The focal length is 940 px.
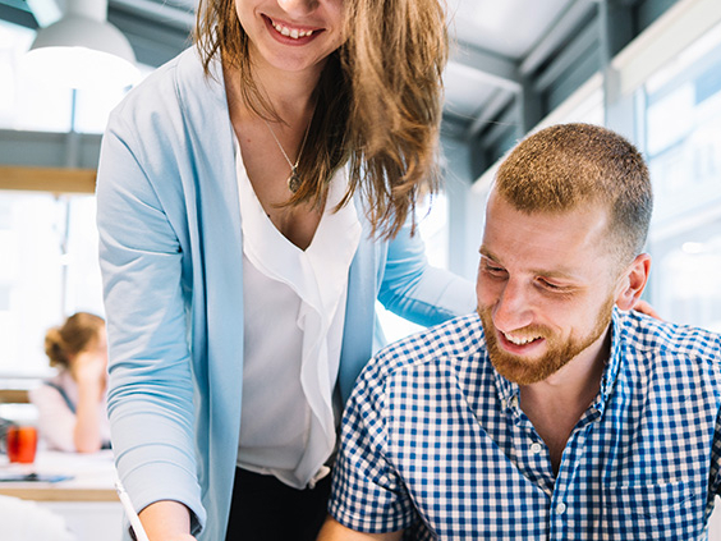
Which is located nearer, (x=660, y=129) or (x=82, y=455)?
(x=82, y=455)

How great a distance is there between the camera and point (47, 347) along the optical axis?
13.4ft

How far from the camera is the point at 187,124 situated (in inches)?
45.8

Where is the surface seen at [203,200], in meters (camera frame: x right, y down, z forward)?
(-0.19, -0.09, 1.17)

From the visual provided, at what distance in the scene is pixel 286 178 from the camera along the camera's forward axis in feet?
4.11

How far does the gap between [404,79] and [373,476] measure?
1.93ft

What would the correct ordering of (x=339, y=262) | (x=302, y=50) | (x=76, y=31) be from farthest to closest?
(x=76, y=31)
(x=339, y=262)
(x=302, y=50)

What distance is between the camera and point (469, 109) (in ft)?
23.2

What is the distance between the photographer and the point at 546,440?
1292mm

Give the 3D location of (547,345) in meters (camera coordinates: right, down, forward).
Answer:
(0.25, 0.10, 1.23)

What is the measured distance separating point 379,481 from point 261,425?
0.62 feet

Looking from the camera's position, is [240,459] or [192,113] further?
[240,459]

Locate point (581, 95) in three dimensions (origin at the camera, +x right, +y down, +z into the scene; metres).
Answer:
(1.22, -0.97, 5.16)

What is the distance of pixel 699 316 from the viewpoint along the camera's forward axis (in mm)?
3860

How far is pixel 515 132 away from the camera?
19.2ft

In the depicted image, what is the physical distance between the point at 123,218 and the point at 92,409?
2.72 m

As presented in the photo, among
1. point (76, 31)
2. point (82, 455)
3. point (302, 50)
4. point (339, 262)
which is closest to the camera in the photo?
point (302, 50)

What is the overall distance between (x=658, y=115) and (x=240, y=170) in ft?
11.6

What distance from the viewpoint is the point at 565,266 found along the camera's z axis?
47.6 inches

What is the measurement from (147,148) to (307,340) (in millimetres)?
328

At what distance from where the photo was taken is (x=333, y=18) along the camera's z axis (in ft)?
3.40

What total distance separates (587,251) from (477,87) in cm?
550

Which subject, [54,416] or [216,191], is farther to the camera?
[54,416]
